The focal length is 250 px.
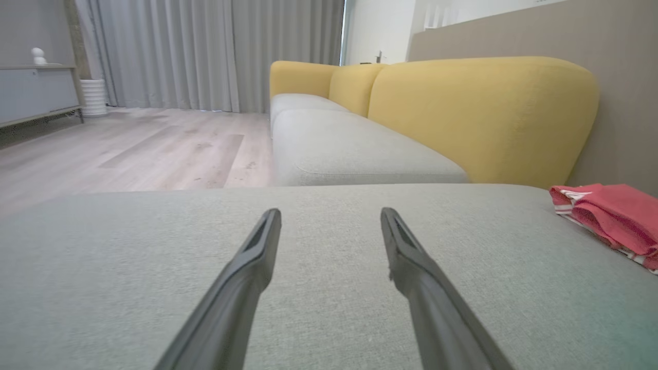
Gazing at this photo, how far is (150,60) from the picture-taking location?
2.91 meters

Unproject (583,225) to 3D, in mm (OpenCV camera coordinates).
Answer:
(413, 49, 388)

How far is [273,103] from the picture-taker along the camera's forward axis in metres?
2.27

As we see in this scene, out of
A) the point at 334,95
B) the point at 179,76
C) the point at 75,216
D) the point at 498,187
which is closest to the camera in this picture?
the point at 75,216

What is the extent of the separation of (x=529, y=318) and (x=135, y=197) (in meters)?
0.50

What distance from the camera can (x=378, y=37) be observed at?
2.19m

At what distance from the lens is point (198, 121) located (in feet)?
8.52

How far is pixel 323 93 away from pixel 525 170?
2268mm

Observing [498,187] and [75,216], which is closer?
[75,216]

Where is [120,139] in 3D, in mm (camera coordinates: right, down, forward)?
(-1567, -425, 1838)

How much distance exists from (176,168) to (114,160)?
408 millimetres

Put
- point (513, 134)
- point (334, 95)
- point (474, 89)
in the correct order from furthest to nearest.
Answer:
point (334, 95) → point (474, 89) → point (513, 134)

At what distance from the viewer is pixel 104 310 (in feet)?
0.62

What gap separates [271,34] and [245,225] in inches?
137.17

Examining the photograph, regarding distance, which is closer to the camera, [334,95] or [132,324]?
[132,324]

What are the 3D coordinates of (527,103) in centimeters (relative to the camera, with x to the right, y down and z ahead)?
(53.0, -24.7, 65.2)

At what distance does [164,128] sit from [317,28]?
2225mm

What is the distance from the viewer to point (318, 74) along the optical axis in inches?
101.31

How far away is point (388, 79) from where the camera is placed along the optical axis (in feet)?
4.55

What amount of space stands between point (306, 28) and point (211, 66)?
1.27m

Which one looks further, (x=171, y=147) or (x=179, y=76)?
(x=179, y=76)

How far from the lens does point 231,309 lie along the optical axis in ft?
0.22

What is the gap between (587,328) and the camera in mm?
209
